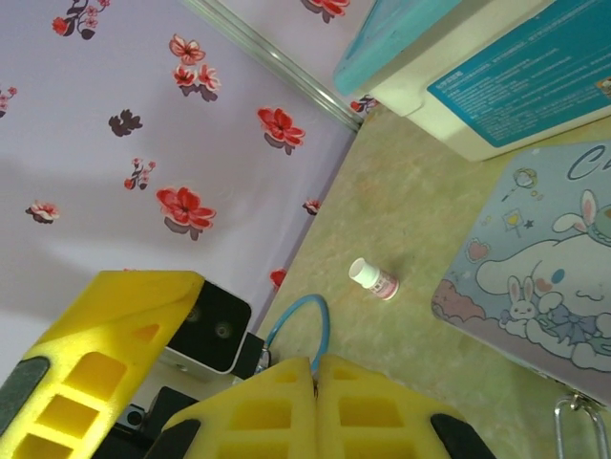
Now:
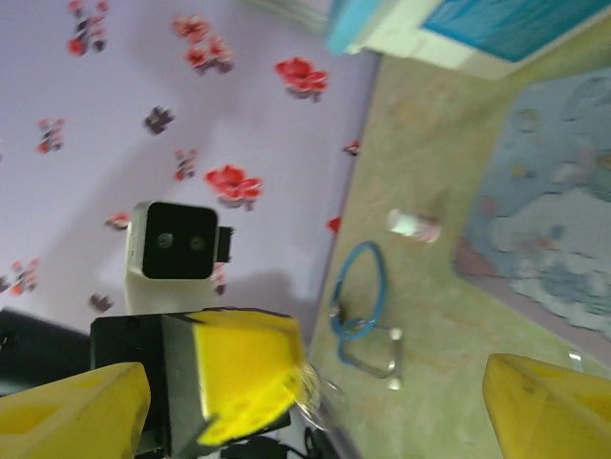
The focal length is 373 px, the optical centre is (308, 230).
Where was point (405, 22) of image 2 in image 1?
[416, 80]
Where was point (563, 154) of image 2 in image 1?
[565, 207]
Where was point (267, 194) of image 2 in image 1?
[217, 228]
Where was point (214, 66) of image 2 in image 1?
[198, 91]
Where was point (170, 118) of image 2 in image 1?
[137, 125]
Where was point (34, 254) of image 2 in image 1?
out of view
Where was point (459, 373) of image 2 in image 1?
hidden
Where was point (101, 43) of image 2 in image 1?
[91, 33]
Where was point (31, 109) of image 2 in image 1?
out of view
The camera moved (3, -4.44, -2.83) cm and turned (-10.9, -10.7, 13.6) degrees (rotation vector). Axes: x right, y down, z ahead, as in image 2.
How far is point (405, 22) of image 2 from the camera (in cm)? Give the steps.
In image 1: (416, 80)
Lens distortion: small
With the camera's turn undone = (416, 80) rotated by (10.9, 10.7, -13.6) degrees = (458, -61)
Shift in y = -61 - 22 = -83 px
Pixels from centre = -61 - 230 = -291 px
Depth = (focal length · move down - pixels from centre · move ahead) / shift = (373 · (-4.44) - (-291) · (-2.83)) / (-83) = (-1656.12 - 823.53) / (-83) = -2479.65 / (-83) = 29.9 cm
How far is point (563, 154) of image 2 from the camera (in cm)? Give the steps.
In image 1: (565, 207)
Lens distortion: small
With the camera's turn undone = (565, 207) rotated by (10.9, 10.7, -13.6) degrees = (676, 40)
Shift in y = 40 - 154 = -114 px
Pixels from centre = 40 - 230 = -190 px
Depth = (focal length · move down - pixels from centre · move ahead) / shift = (373 · (-4.44) - (-190) · (-2.83)) / (-114) = (-1656.12 - 537.7) / (-114) = -2193.82 / (-114) = 19.2 cm
